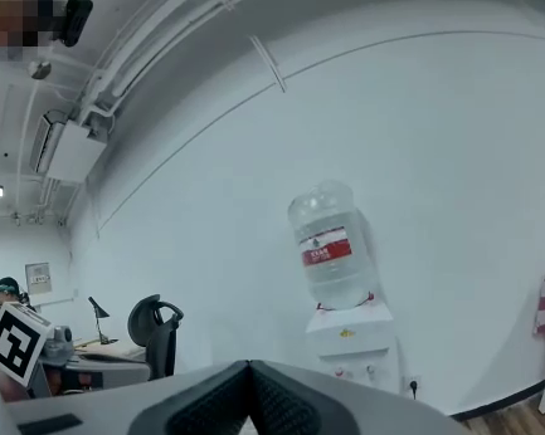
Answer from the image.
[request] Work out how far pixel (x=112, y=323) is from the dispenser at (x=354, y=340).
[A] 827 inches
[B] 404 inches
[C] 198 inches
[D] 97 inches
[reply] D
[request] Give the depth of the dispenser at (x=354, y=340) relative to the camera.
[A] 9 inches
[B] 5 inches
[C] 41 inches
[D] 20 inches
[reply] D
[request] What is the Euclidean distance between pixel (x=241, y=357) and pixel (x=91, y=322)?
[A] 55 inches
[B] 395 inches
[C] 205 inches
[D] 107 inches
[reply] D
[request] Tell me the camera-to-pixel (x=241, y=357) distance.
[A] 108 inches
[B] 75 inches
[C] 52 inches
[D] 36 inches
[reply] D
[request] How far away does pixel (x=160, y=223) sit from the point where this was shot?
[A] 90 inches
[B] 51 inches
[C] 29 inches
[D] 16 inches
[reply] B
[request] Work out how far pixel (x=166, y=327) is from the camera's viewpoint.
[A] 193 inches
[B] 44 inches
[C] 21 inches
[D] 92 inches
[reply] C
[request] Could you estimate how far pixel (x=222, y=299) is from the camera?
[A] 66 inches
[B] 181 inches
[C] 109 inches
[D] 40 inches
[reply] D
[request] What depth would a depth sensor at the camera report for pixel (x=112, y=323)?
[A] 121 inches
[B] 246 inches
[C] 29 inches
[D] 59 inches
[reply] D
